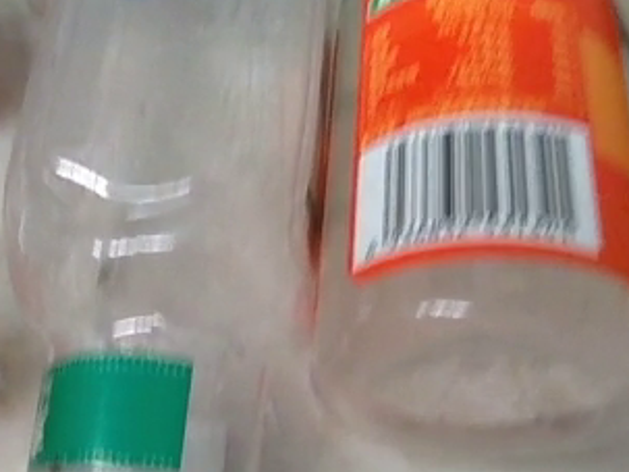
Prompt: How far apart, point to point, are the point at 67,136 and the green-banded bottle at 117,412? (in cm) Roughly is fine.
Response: 5 centimetres

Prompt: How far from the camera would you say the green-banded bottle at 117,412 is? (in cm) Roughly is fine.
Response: 12 centimetres

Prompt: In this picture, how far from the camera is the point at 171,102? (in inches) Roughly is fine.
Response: 6 inches

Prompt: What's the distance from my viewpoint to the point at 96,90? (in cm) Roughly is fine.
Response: 14 centimetres

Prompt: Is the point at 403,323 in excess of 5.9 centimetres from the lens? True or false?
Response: True

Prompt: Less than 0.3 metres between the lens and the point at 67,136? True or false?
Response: True

